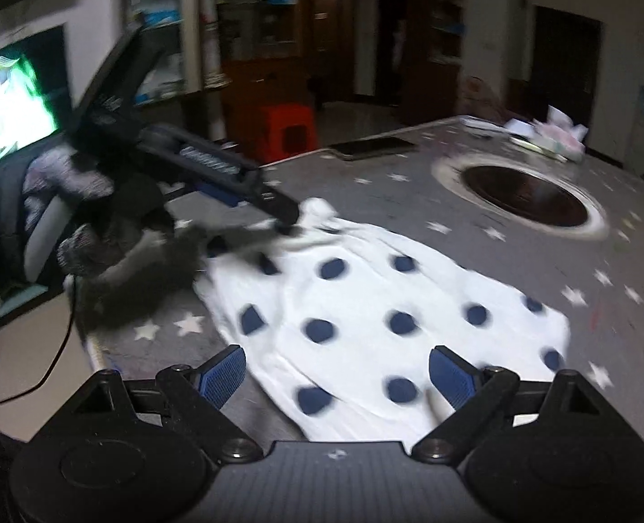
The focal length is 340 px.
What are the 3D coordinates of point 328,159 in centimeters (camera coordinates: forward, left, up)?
(54.9, -0.9, 17.2)

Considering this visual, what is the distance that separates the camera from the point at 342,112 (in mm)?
4145

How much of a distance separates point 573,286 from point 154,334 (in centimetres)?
38.8

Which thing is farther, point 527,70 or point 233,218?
point 527,70

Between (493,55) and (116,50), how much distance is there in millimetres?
4465

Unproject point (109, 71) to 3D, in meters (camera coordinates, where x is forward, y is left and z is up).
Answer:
(0.144, 0.126, 0.112)

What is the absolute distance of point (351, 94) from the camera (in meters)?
4.663

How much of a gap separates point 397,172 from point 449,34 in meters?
4.095

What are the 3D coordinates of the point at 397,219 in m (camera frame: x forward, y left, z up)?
(0.371, -0.084, 0.047)

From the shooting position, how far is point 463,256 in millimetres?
313

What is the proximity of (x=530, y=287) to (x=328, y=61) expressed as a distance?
15.909 ft

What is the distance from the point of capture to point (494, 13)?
284.3 cm

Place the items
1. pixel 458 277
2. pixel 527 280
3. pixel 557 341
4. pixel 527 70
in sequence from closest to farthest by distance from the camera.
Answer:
pixel 557 341
pixel 458 277
pixel 527 280
pixel 527 70

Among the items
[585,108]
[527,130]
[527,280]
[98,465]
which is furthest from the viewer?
[585,108]

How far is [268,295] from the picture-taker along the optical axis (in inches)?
8.33

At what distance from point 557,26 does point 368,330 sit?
523.3 cm

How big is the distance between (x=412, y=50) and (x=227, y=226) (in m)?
3.949

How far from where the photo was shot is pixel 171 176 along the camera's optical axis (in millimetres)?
195

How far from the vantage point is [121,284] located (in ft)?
0.931

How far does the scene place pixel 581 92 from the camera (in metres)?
3.059

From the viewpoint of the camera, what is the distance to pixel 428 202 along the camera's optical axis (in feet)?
1.351

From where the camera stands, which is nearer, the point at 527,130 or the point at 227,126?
the point at 527,130

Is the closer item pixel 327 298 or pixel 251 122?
pixel 327 298
